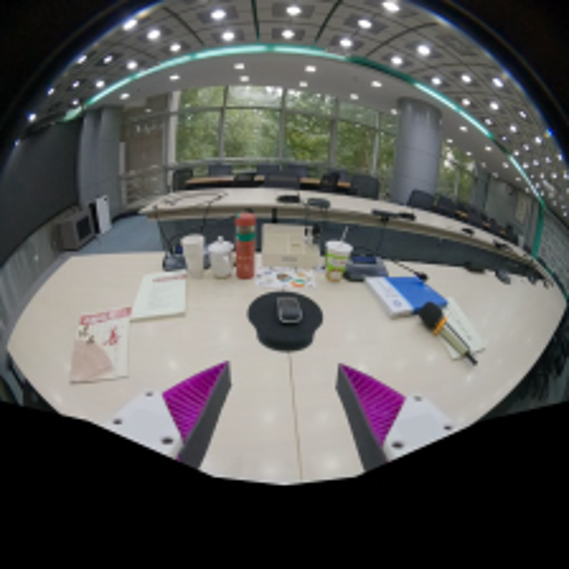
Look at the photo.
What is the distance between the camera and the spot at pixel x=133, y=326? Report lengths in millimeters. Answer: ~514 mm
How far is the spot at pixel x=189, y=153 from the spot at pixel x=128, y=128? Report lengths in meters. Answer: ~2.033 m
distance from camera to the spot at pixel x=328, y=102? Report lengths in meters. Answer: ~3.908 m
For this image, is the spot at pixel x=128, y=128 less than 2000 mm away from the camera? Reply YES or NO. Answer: NO
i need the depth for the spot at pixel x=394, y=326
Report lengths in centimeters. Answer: ~60.5 cm
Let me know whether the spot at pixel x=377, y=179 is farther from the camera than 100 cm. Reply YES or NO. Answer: YES
